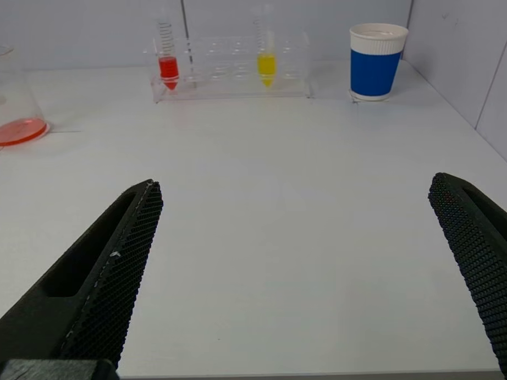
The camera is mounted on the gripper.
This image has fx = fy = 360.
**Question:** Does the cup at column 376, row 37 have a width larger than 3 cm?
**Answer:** yes

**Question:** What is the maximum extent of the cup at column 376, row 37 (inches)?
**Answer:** It's 4.3 in long.

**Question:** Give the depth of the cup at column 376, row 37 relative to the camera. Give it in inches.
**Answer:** 18.1 in.

